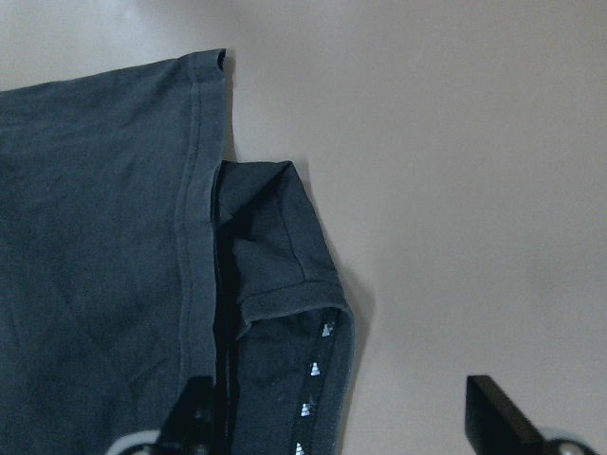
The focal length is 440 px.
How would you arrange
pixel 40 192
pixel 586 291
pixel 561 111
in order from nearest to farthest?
pixel 586 291
pixel 561 111
pixel 40 192

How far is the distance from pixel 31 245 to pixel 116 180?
0.234ft

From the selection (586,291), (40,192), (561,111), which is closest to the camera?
(586,291)

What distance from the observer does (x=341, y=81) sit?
30.7cm

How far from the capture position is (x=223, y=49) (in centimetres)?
31.9

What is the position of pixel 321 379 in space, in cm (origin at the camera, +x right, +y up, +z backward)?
(1.0, -8.0, -22.8)

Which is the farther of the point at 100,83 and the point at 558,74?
the point at 100,83

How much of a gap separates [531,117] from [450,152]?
0.179 ft

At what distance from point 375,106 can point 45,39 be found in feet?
0.92

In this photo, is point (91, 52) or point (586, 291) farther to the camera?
point (91, 52)

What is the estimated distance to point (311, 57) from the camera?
1.043 feet

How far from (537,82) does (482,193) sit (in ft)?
0.29

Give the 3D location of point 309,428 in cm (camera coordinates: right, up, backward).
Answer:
(0.4, -10.2, -22.2)

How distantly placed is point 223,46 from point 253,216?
0.15 m

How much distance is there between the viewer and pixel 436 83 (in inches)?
11.48

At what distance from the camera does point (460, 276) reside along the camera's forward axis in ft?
0.79

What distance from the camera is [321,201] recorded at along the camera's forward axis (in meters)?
0.27

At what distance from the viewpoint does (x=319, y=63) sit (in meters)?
0.32

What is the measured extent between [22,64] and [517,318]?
409 millimetres

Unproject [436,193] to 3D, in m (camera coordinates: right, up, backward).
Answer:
(0.080, 0.020, -0.262)

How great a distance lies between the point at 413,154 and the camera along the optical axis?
0.28 meters

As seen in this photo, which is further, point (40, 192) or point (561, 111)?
point (40, 192)

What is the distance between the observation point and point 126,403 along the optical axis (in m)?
0.24
